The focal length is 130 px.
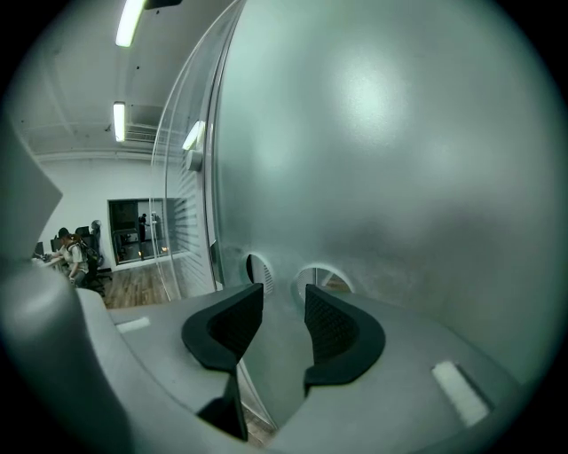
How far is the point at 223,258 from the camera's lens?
15.7 centimetres

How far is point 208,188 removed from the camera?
0.511ft

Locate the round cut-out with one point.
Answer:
(323, 278)
